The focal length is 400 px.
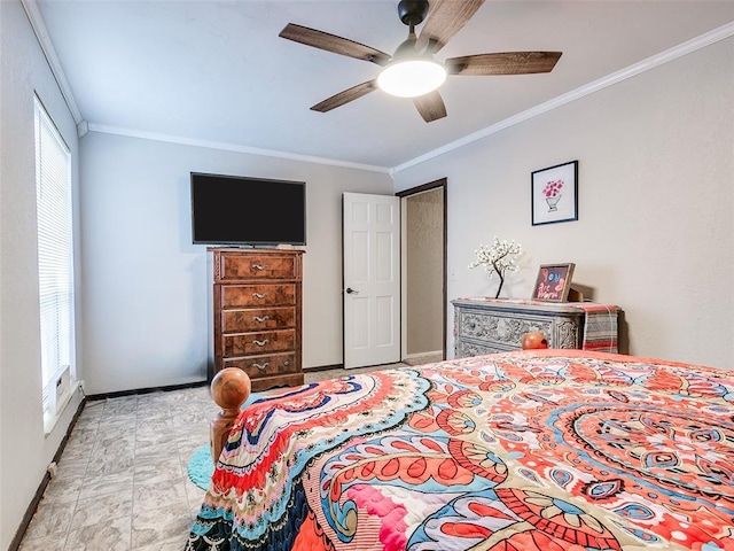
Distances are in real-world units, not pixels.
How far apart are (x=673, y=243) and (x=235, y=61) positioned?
2.85 m

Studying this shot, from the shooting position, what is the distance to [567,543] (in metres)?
0.51

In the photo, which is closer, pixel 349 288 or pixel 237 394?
pixel 237 394

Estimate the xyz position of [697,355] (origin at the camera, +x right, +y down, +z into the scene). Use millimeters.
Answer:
(1872, 451, 2244)

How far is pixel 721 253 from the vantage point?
2.15 meters

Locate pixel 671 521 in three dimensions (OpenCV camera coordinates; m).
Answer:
(0.43, 0.34, 0.55)

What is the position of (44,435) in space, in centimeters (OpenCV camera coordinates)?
(-172, 85, 212)

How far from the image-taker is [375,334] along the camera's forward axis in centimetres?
484

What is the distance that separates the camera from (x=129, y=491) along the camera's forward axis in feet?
6.77

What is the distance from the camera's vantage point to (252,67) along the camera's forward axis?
2.49 m

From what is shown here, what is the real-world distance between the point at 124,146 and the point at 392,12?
2.90 meters

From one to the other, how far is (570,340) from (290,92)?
252 centimetres

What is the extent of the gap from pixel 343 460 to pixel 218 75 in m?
2.64

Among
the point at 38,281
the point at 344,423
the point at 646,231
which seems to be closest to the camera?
the point at 344,423

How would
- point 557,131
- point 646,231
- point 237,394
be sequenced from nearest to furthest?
point 237,394
point 646,231
point 557,131

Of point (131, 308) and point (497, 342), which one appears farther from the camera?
point (131, 308)

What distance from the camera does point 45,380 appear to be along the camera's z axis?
2363mm

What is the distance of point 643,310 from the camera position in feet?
8.18

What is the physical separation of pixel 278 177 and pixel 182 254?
1.30 meters

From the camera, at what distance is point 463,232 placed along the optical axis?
3939 millimetres

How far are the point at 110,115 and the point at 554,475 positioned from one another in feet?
12.9

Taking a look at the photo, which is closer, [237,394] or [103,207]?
[237,394]

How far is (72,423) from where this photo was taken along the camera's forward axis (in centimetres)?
293
